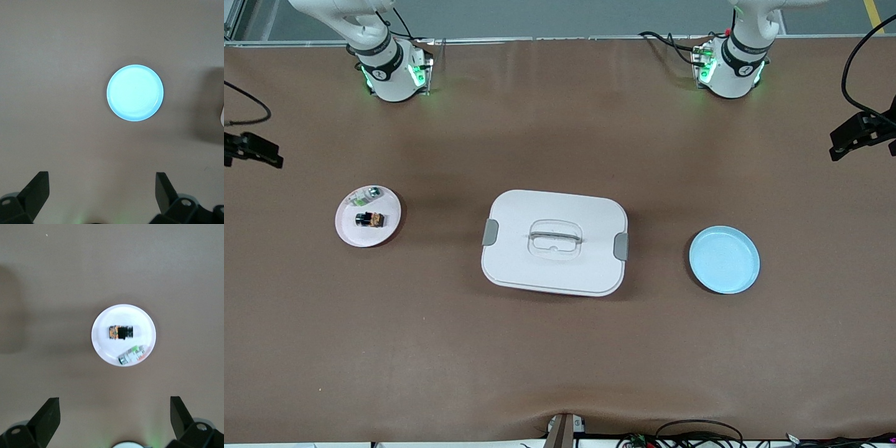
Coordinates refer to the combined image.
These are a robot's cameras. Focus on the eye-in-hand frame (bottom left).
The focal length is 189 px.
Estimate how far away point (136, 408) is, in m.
0.623
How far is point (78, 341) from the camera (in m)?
0.564
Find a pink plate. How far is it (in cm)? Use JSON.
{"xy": [145, 319], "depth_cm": 54.1}
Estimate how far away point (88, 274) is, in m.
0.514
